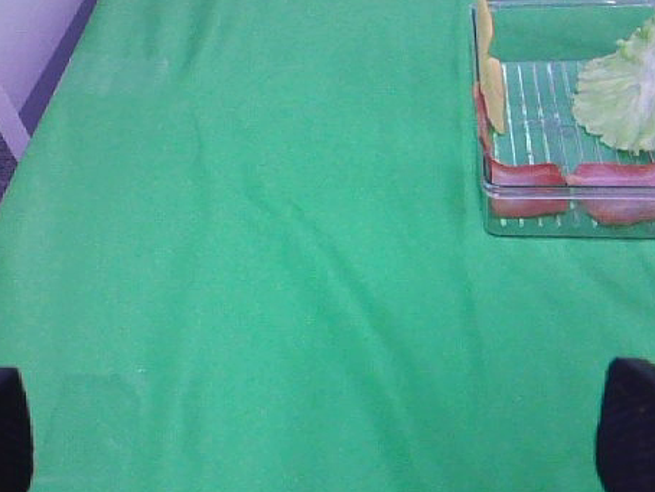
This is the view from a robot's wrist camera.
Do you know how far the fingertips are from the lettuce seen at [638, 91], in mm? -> Roughly 436 millimetres.
